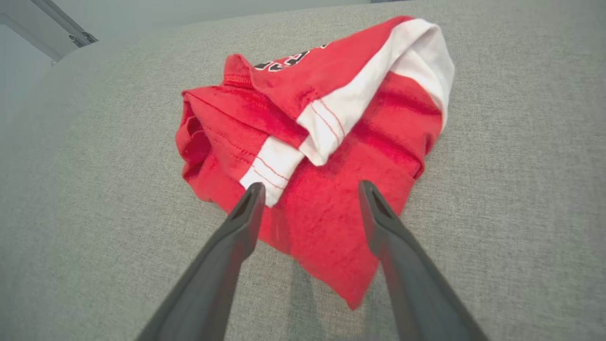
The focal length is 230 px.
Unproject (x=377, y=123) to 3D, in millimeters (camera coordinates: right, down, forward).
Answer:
(43, -27, 135)

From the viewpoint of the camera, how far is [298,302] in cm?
14.3

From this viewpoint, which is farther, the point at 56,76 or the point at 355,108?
the point at 56,76

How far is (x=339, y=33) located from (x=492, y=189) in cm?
19.7

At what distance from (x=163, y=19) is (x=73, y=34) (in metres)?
0.402

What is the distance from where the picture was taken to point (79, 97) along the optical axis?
1.031 ft

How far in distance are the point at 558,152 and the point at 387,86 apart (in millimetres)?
119

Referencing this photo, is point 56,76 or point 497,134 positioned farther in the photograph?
point 56,76

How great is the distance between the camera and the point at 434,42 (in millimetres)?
138

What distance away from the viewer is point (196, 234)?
0.177m

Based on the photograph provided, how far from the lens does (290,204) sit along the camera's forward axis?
128 mm

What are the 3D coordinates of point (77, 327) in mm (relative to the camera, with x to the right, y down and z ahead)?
(-185, 128, 180)

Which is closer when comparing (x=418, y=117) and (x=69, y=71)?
(x=418, y=117)

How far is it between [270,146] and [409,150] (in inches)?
3.09

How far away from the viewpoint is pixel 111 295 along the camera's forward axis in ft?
0.587

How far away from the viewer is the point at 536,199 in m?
0.135

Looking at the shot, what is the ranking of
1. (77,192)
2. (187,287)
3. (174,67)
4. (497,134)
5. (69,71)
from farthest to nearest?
(69,71), (174,67), (77,192), (497,134), (187,287)

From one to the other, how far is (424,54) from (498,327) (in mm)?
157

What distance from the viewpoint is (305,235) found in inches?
4.87

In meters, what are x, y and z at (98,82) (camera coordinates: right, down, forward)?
(-0.289, -0.125, 0.317)

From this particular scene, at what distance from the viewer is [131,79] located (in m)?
0.294

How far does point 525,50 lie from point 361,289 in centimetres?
22.8

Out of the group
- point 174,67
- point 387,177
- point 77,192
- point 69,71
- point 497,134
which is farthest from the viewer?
point 69,71
